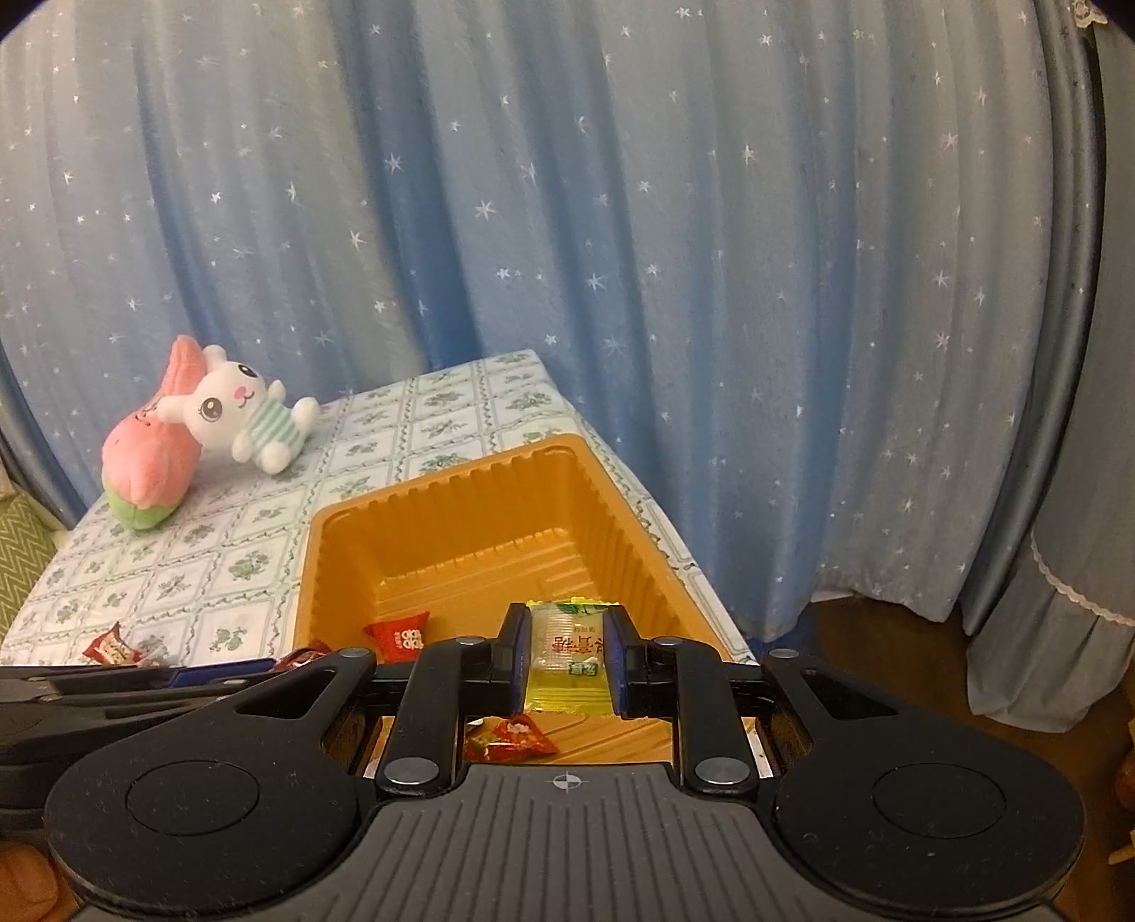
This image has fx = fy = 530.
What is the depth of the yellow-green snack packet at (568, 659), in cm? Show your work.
Physical size ~ 2.9 cm
Opposite edges: (568, 712), (569, 599)
Apparent size = sqrt((569 - 568)**2 + (712 - 599)**2) = 113 px
Depth = focal length * physical size / apparent size = 530 * 2.9 / 113 = 13.6 cm
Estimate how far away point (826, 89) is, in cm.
52.9
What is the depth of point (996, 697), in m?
0.791
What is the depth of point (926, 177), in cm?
60.2
